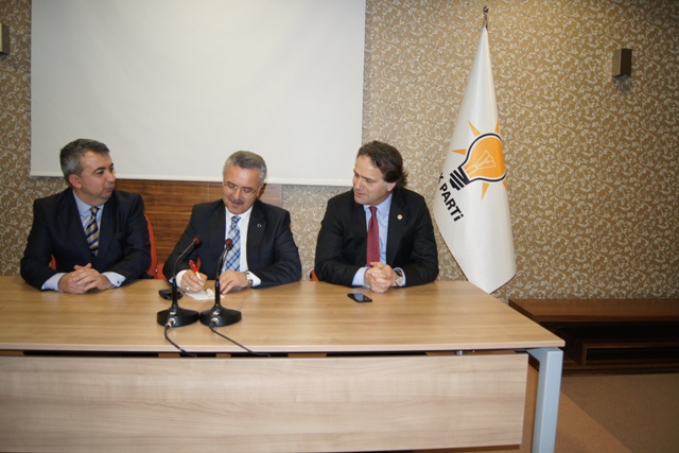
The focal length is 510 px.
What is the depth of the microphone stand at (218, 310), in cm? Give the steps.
Edges: (226, 239), (236, 322)
Real size across the line of sight ≈ 26.2 cm
Size in pixels = √((236 − 226)² + (322 − 239)²) = 84 px
Depth = focal length × real size ÷ size in pixels = 510 × 26.2 ÷ 84 = 159.1 cm
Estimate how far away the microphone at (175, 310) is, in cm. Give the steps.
Edges: (192, 239), (191, 324)
Real size across the line of sight ≈ 26.4 cm
Size in pixels = √((192 − 191)² + (324 − 239)²) = 85 px
Depth = focal length × real size ÷ size in pixels = 510 × 26.4 ÷ 85 = 158.4 cm
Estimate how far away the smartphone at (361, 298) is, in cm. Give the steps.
Edges: (347, 296), (371, 298)
Real size across the line of sight ≈ 9.0 cm
Size in pixels = √((371 − 347)² + (298 − 296)²) = 24 px
Depth = focal length × real size ÷ size in pixels = 510 × 9.0 ÷ 24 = 191.2 cm
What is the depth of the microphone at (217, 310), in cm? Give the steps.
Edges: (225, 240), (235, 323)
Real size across the line of sight ≈ 26.0 cm
Size in pixels = √((235 − 225)² + (323 − 240)²) = 84 px
Depth = focal length × real size ÷ size in pixels = 510 × 26.0 ÷ 84 = 157.9 cm
